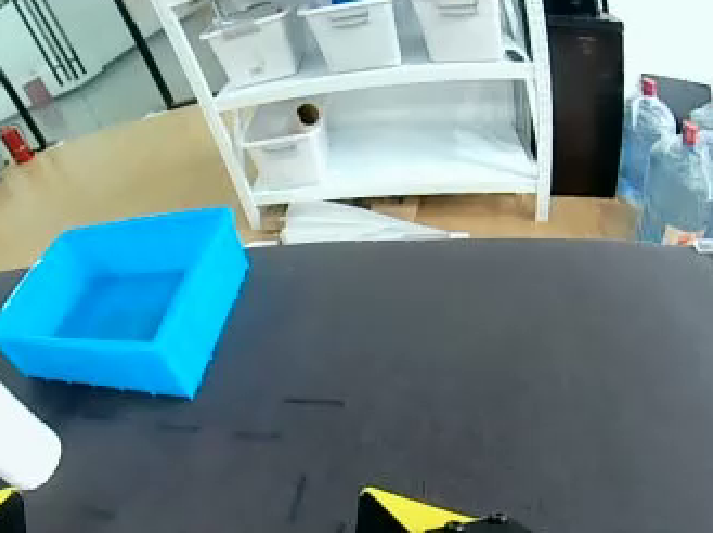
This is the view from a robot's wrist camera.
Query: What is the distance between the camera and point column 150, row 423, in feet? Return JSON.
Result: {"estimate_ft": 1.1}
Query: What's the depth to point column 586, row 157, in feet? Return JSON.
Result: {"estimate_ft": 4.8}
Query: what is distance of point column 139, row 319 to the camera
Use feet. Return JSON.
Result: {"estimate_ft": 1.4}
